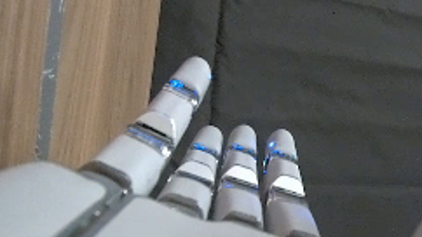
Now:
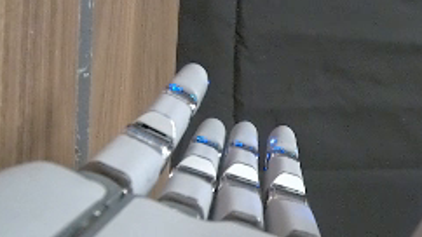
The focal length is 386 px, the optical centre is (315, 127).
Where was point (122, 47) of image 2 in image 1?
[94, 51]
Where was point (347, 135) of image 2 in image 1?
[323, 149]
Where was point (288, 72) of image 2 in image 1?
[267, 84]
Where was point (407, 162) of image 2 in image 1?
[380, 180]
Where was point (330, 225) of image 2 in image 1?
out of view
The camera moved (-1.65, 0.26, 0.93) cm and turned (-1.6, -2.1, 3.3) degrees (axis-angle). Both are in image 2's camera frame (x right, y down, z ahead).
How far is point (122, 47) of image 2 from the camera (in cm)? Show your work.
Match in image 1: (94, 51)
Lens distortion: small, but non-square pixels can throw off triangulation
Depth by eye ≈ 29.4 cm
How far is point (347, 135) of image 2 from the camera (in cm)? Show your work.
Match in image 1: (323, 149)
Lens distortion: small
With the camera's turn undone = (323, 149) rotated by (1.6, 2.1, -3.3) degrees = (338, 137)
Shift in x = 338 - 347 = -9 px, too small to triangulate
Depth by eye ≈ 65.7 cm
